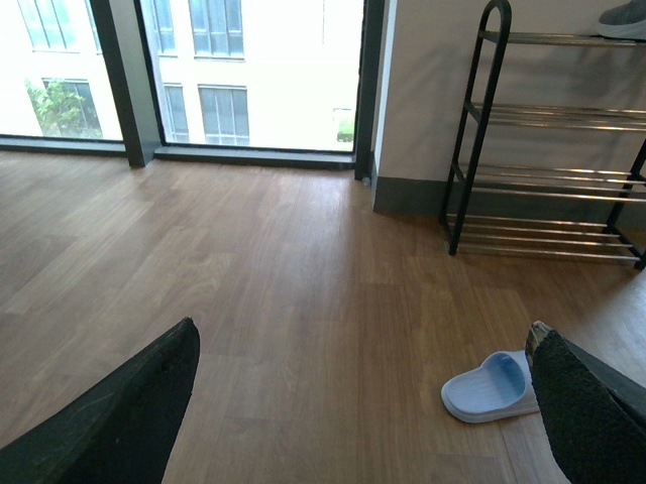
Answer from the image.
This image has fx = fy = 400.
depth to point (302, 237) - 1099 millimeters
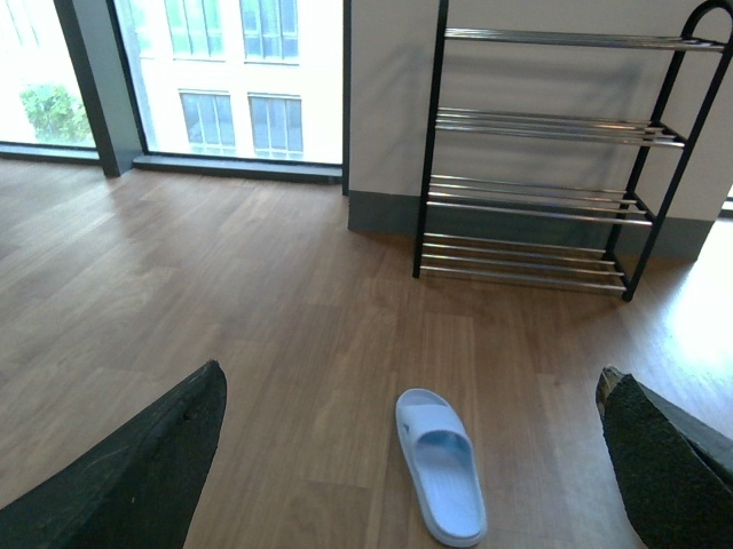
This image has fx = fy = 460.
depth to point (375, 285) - 1050 millimeters
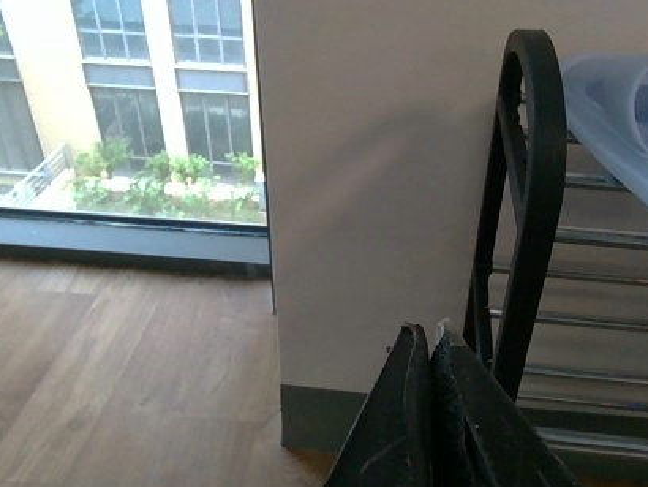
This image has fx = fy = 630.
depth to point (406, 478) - 66 millimeters
